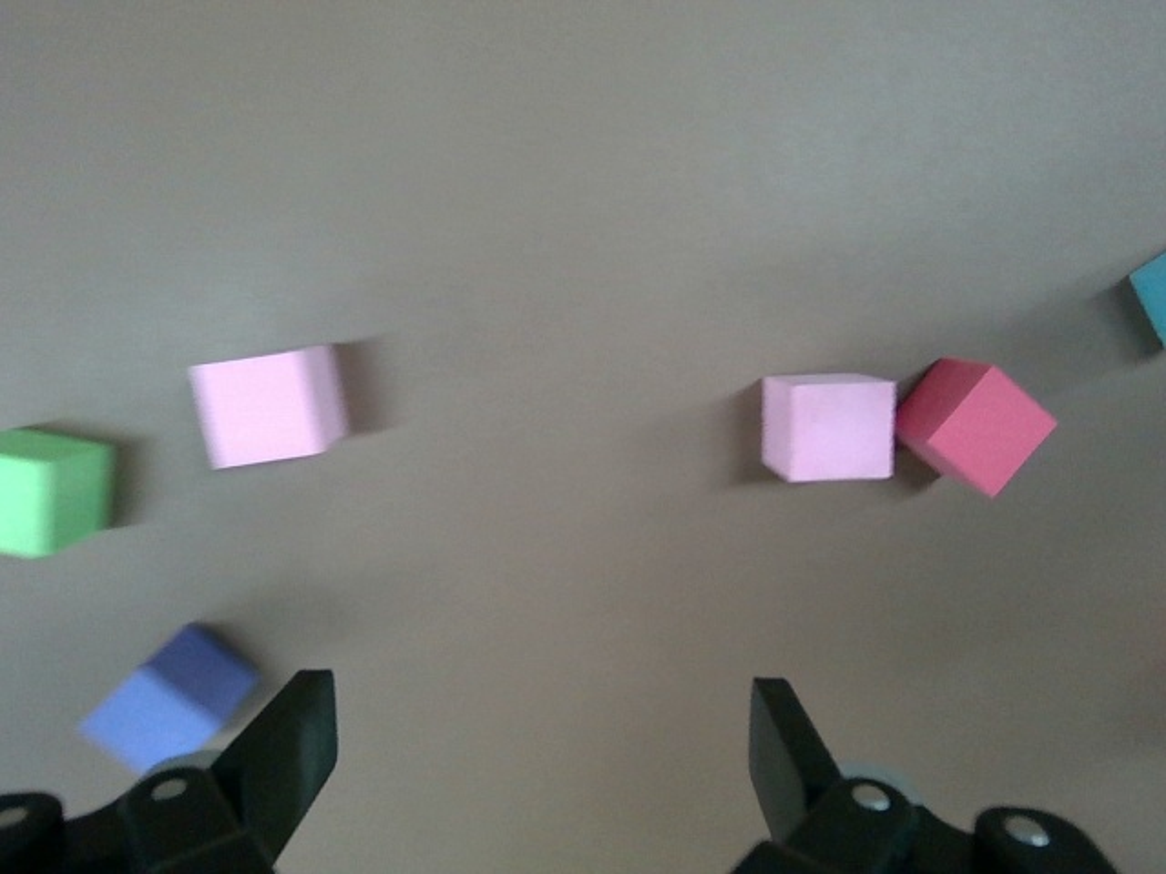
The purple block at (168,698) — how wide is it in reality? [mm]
Just about 61 millimetres.
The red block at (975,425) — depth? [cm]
It's 43.3 centimetres away.
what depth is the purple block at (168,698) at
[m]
Estimated at 0.435 metres.
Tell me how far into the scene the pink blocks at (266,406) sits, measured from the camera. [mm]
The pink blocks at (266,406) sits about 400 millimetres away.
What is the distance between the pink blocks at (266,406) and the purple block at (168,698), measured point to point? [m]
They're about 0.199 metres apart.
